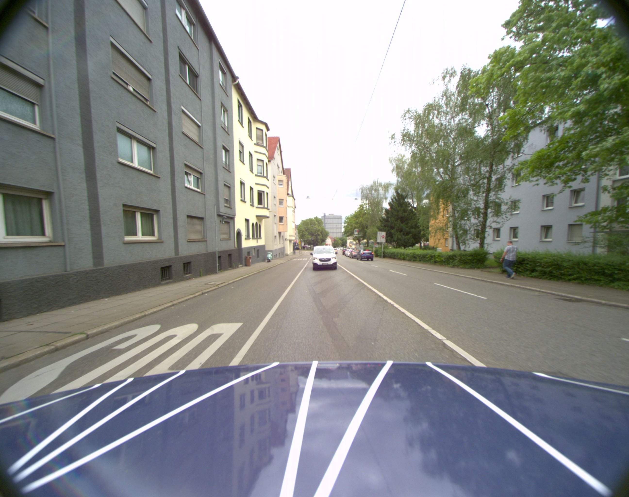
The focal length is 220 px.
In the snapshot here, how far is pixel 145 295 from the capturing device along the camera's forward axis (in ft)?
25.6

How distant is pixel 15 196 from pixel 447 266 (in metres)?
21.6

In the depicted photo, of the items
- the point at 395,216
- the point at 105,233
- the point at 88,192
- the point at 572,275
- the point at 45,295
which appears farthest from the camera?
the point at 395,216

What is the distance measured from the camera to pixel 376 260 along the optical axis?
91.6ft

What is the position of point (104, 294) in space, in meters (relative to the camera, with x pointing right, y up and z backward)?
(-6.37, -1.30, -6.66)

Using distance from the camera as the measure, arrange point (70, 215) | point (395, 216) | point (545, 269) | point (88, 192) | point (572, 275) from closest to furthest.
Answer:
1. point (70, 215)
2. point (88, 192)
3. point (572, 275)
4. point (545, 269)
5. point (395, 216)

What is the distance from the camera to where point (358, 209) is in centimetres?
6422

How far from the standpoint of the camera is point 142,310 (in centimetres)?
602

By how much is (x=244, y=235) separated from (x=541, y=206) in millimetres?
26426

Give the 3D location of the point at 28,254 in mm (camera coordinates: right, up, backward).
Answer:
(-6471, -70, -4970)

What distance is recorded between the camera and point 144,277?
8.18 meters

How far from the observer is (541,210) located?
64.2 feet

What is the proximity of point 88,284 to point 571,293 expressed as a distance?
51.2ft

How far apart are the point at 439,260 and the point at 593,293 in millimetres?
11317

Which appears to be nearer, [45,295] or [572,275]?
[45,295]

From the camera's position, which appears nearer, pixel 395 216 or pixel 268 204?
pixel 268 204

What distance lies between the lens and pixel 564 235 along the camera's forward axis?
1776 cm

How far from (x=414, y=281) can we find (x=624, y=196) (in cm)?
704

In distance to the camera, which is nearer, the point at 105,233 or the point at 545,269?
the point at 105,233

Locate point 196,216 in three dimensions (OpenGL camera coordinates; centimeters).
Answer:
(-641, 185, -1185)

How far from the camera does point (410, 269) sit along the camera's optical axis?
17164 millimetres

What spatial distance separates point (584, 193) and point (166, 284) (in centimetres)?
2777

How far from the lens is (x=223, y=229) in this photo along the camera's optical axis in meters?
15.7
